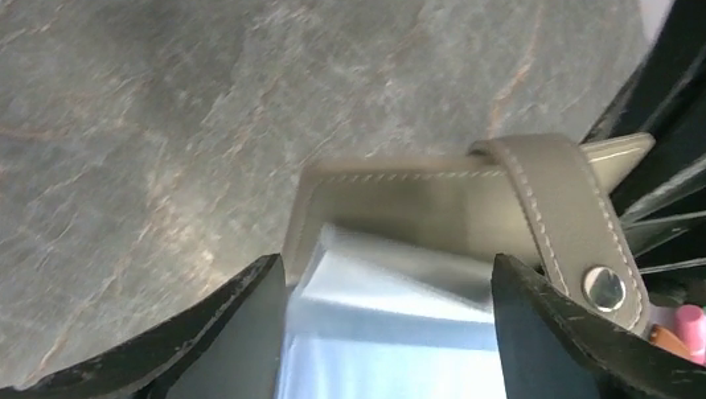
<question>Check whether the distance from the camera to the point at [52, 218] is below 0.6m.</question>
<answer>Yes</answer>
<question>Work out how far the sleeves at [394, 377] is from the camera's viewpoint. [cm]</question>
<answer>Approximately 18.9cm</answer>
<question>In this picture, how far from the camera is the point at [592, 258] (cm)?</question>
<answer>Approximately 12.1cm</answer>
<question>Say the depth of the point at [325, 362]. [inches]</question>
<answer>Approximately 7.3in</answer>
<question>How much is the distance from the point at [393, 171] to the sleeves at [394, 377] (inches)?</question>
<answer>Approximately 3.4in</answer>
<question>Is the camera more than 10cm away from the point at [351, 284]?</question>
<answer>Yes</answer>
